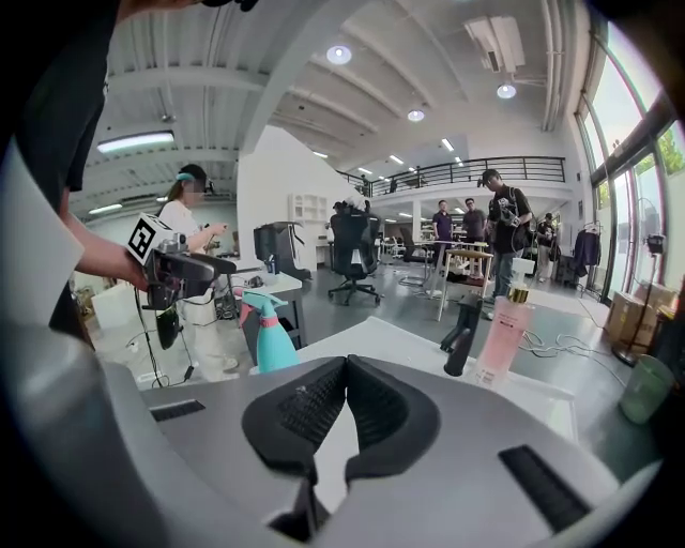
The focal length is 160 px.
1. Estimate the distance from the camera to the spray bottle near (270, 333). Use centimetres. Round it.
27
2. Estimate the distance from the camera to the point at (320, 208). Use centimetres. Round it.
410
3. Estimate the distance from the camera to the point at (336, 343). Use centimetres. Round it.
45
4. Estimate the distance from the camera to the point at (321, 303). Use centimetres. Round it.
205
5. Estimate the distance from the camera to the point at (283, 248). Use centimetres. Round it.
260
